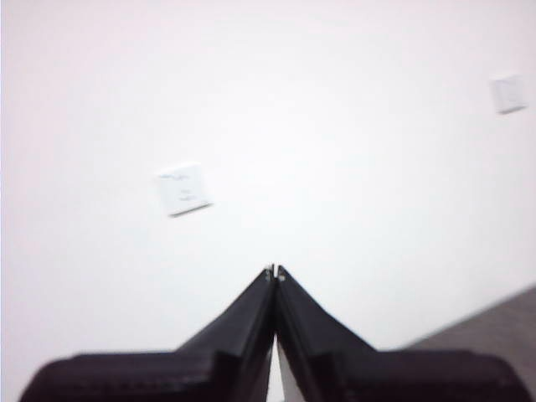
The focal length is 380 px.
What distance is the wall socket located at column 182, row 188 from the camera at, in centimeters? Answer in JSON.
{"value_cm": 78.1}
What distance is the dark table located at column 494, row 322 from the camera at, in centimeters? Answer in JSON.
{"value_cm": 90.0}
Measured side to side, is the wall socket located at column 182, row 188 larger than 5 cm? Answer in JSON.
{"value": true}
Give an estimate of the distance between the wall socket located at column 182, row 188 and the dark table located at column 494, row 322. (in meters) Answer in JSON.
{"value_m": 0.780}
